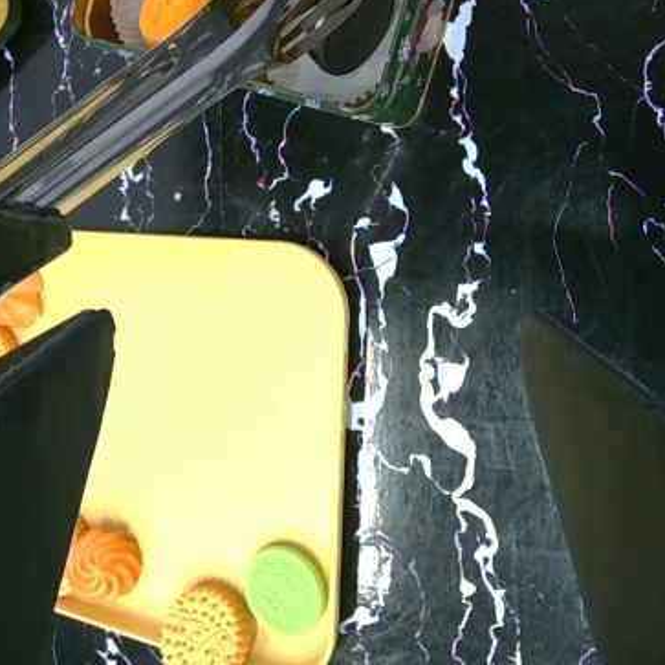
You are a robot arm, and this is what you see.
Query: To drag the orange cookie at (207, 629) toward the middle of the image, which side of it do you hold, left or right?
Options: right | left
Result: right
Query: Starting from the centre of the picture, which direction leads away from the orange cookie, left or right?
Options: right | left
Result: right
